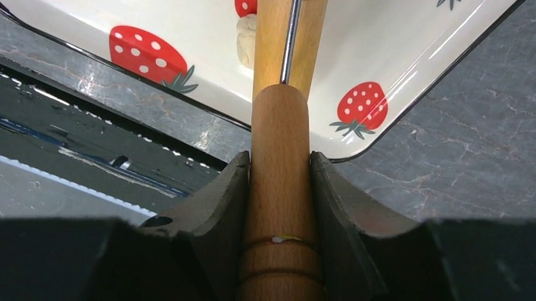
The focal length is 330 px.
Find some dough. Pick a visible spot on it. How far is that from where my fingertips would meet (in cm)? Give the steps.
Where the fingertips would meet: pixel (281, 158), depth ≈ 14.9 cm
Dough: pixel (247, 24), depth ≈ 25.3 cm
Ahead = object depth − fingertip depth = 25.3 − 14.9 = 10.4 cm
Right of the fingertips ≈ -2.8 cm
Down from the fingertips ≈ -9.2 cm
Straight-line distance = √(ahead² + right² + down²) = √(10.4² + (-2.8)² + (-9.2)²) = 14.2 cm
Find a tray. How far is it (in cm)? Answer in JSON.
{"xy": [142, 0], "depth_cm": 25.3}
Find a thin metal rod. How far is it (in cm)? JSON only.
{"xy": [294, 29], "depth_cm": 16.7}
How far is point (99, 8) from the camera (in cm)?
25.7
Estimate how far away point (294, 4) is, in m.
0.165
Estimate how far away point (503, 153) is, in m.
0.349
